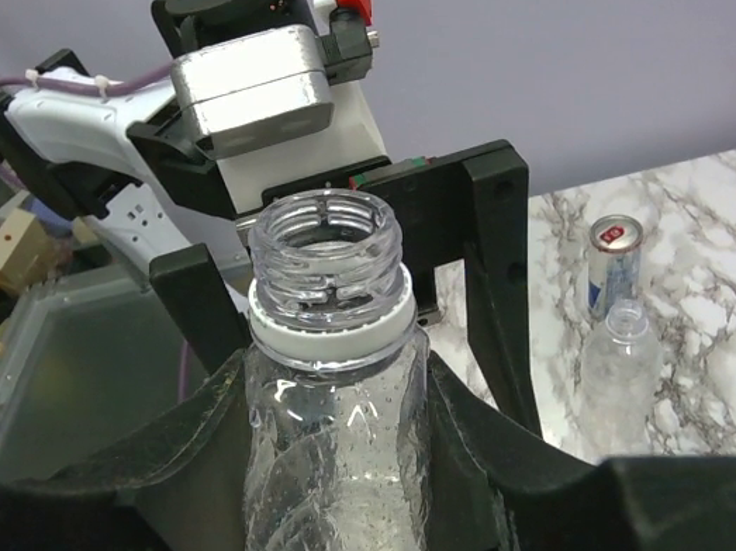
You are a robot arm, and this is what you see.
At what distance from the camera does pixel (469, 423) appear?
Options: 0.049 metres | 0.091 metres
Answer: 0.091 metres
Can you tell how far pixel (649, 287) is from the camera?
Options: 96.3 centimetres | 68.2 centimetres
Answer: 68.2 centimetres
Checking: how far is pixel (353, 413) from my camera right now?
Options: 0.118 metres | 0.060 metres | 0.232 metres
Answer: 0.118 metres
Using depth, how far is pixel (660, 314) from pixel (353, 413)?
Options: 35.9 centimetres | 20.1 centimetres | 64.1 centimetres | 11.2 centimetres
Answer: 64.1 centimetres
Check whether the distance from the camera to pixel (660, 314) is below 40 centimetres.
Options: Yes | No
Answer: No
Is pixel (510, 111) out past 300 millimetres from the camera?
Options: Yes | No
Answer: Yes
